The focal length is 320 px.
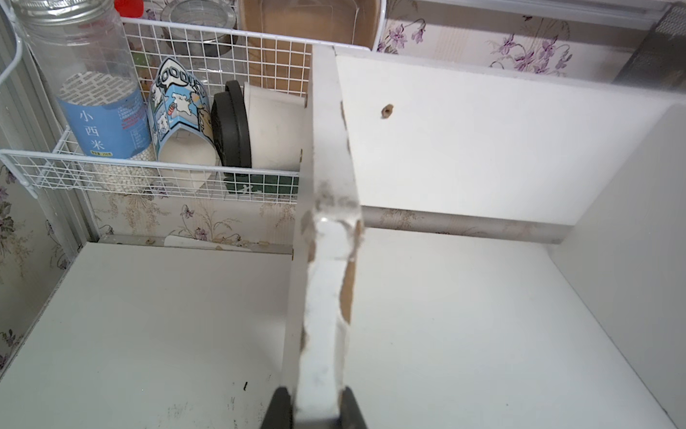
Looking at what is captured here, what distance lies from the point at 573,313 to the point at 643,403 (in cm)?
4.7

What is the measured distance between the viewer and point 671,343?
0.167 meters

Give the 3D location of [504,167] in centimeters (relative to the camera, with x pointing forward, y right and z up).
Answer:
(19.2, 9.0, 2.5)

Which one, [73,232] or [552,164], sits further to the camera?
[73,232]

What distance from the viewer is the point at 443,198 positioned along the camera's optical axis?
201 millimetres

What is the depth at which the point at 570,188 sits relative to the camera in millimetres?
205

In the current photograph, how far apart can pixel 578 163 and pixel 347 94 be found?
13.8cm

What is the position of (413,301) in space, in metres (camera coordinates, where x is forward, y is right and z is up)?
(0.189, 0.039, -0.047)

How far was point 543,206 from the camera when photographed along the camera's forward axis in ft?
0.699

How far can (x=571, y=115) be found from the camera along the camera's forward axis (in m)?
0.178

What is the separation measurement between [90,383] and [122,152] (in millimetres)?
262

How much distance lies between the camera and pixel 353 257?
64 millimetres

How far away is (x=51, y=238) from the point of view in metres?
0.450

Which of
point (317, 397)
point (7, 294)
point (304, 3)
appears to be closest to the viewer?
point (317, 397)

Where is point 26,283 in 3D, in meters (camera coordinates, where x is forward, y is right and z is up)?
(0.408, -0.436, -0.089)

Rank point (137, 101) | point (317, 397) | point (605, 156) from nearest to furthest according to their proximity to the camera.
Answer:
point (317, 397), point (605, 156), point (137, 101)

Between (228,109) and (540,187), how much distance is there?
9.19 inches

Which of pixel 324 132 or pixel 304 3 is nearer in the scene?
pixel 324 132

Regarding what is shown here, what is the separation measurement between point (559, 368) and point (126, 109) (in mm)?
326

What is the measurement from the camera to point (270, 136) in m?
0.269

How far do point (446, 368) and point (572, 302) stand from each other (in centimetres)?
10.3

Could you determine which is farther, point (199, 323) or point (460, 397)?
point (199, 323)

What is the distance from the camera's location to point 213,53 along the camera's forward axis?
0.285 m
